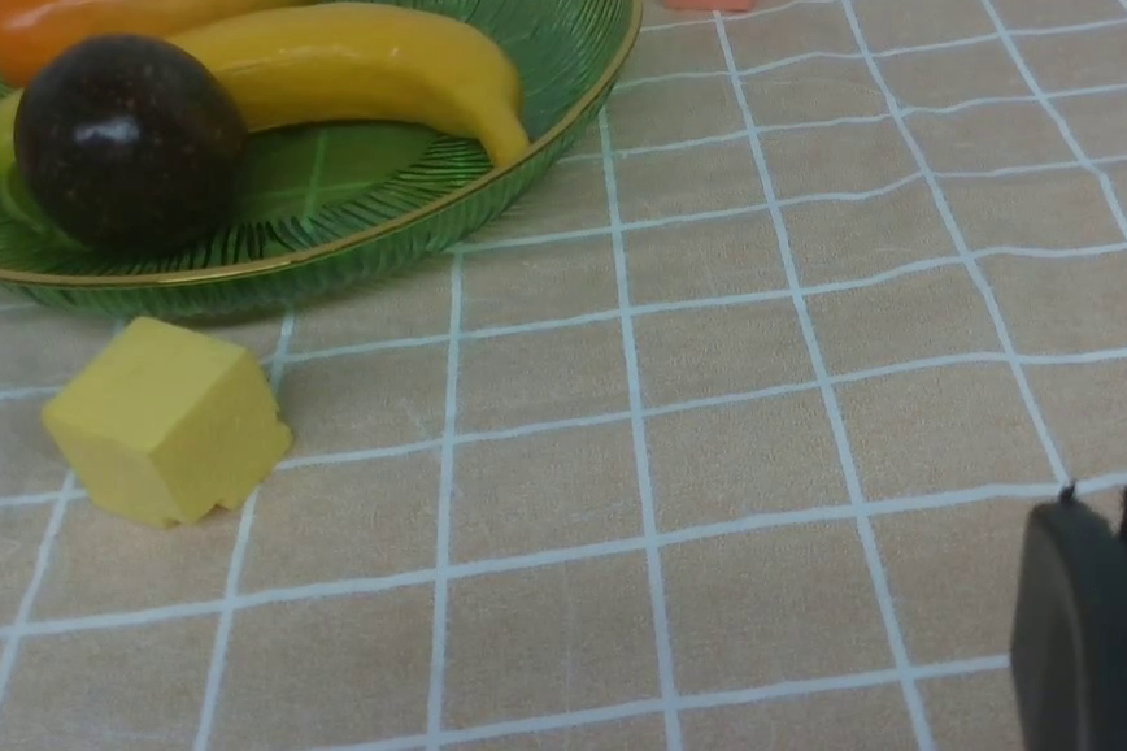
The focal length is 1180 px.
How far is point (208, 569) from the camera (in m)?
0.275
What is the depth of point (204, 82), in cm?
33.9
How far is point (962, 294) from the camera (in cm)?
32.1
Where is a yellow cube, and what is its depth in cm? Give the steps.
Position in the image: (162, 421)
Edge pixels: (101, 353), (241, 501)
Span in pixels = sqrt((241 - 101)^2 + (501 - 353)^2) = 204 px
True span ≈ 4.8 cm
Depth = focal length * true span / span in pixels = 1180 * 4.8 / 204 = 27.8 cm
